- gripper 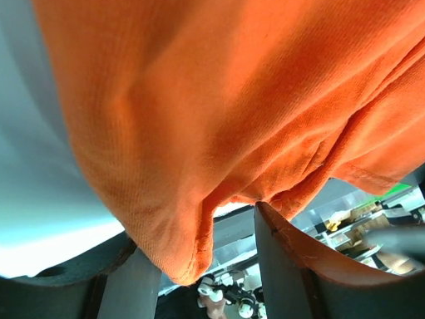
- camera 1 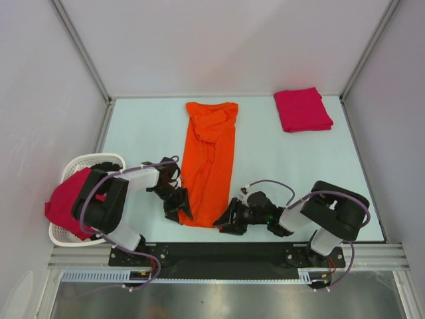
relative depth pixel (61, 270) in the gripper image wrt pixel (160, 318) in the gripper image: -0.821 m.
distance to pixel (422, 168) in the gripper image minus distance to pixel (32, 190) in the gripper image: 0.141 m.
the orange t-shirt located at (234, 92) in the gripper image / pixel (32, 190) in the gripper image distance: 0.063 m.
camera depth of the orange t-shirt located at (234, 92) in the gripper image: 0.082 m.
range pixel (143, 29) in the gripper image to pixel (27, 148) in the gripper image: 0.043 m.
